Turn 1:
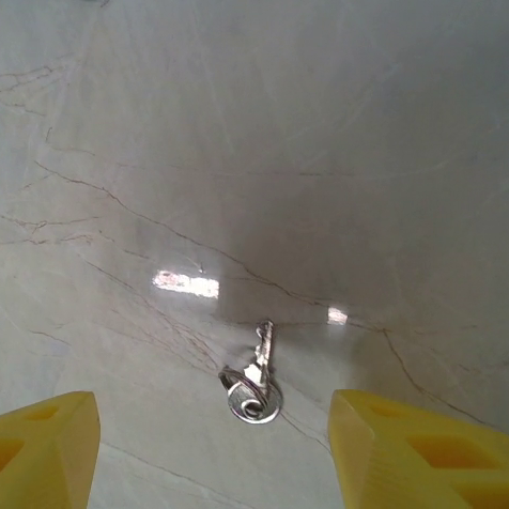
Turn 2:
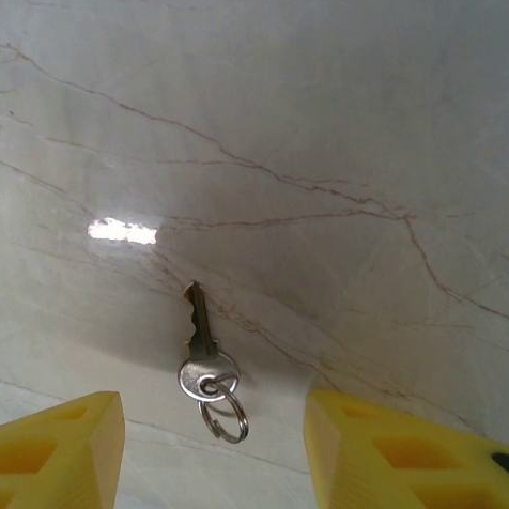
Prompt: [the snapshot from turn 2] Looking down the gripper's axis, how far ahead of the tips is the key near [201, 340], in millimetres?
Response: 9 mm

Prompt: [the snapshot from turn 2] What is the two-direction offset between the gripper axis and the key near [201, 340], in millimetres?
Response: left: 2 mm / up: 13 mm

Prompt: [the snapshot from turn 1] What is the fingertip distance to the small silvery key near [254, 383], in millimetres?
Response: 23 mm

